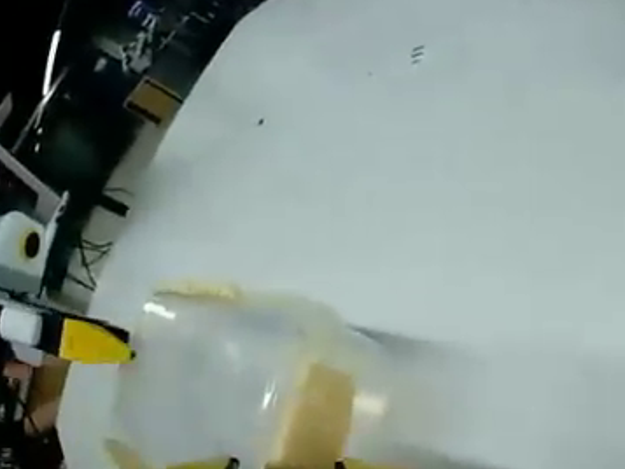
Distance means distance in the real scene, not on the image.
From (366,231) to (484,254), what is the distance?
0.270 ft

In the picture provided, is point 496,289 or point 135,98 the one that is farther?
point 135,98

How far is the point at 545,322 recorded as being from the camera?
0.14m

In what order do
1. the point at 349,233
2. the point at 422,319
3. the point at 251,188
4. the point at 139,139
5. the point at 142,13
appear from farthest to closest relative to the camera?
the point at 139,139
the point at 142,13
the point at 251,188
the point at 349,233
the point at 422,319

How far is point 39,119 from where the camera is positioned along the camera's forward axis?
4335 mm

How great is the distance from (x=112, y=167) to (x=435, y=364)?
592.9 centimetres

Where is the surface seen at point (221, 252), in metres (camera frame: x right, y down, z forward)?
(-0.089, 0.017, 0.356)

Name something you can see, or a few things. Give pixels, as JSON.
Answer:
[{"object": "yellow latch", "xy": [303, 431]}, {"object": "container", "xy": [221, 391]}]

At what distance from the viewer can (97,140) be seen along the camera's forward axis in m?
4.87

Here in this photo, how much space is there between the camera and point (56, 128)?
176.95 inches

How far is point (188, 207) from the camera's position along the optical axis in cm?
48.6

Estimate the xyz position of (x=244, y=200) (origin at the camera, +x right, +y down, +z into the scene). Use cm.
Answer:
(-6.8, -3.5, 37.1)

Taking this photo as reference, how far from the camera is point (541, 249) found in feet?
0.50

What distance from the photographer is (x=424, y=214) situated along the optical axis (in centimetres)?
21.0

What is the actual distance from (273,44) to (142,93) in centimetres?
490.1

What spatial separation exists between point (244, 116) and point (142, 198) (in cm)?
35.8

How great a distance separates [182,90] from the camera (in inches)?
186.05

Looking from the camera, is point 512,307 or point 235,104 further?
point 235,104
